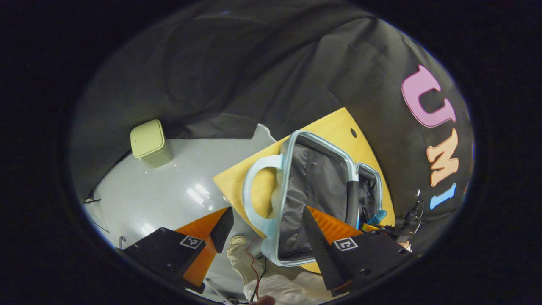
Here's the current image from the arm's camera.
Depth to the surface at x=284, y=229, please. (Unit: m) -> About 0.19 meters
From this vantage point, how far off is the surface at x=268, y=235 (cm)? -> About 18 centimeters
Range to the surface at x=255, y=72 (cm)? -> About 55 centimeters
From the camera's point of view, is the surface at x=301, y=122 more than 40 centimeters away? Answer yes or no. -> Yes
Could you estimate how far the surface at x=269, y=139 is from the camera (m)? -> About 1.18 meters
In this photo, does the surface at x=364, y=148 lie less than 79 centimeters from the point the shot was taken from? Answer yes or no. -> Yes
